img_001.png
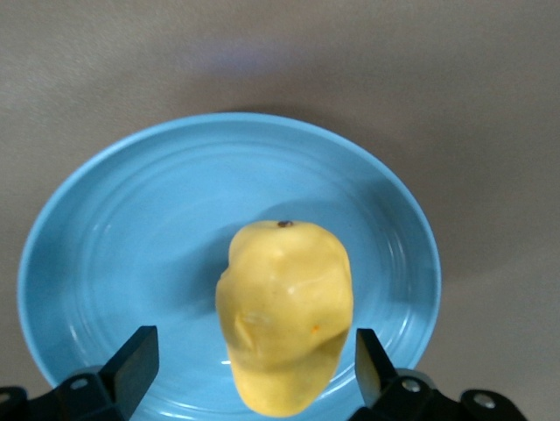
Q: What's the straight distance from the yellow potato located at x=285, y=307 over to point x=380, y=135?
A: 0.09m
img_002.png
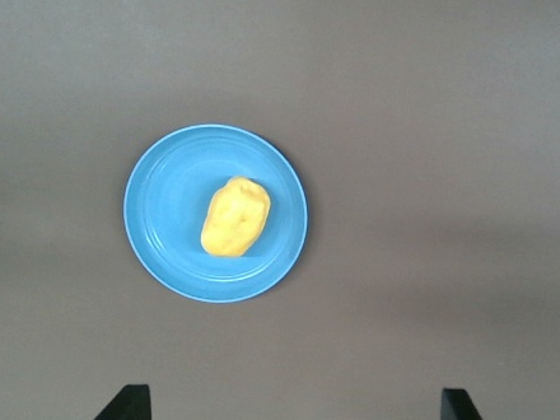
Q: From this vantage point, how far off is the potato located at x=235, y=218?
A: 0.51m
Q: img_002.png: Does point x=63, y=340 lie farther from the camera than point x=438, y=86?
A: yes
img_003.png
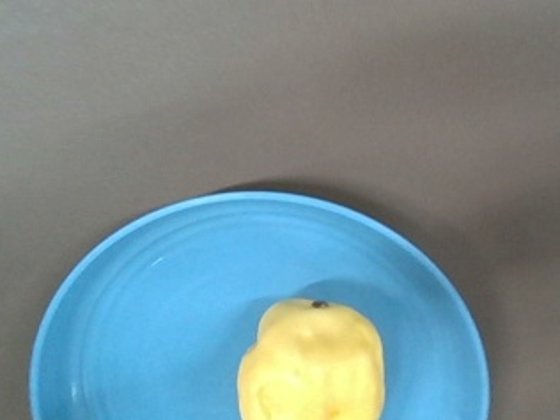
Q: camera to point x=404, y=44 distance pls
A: 0.27m
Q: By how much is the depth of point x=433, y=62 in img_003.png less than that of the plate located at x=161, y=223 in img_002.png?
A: 0.29m
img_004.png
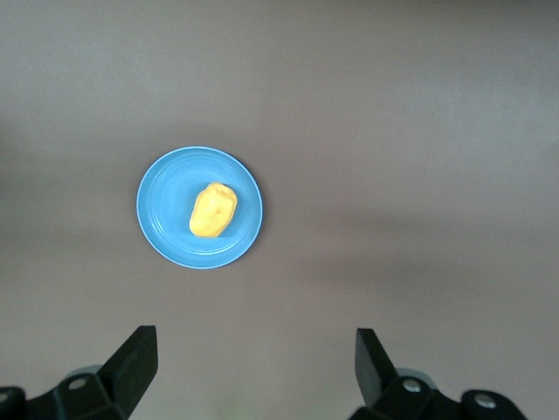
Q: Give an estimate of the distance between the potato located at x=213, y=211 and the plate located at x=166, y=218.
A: 0.10m
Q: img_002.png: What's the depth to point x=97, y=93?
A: 0.55m
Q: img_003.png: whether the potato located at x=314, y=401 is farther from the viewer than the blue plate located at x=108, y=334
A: no
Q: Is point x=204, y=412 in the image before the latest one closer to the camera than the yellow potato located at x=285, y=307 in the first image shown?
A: no
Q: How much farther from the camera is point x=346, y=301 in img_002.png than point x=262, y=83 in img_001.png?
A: 0.43m
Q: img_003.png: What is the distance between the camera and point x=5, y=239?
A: 0.31m
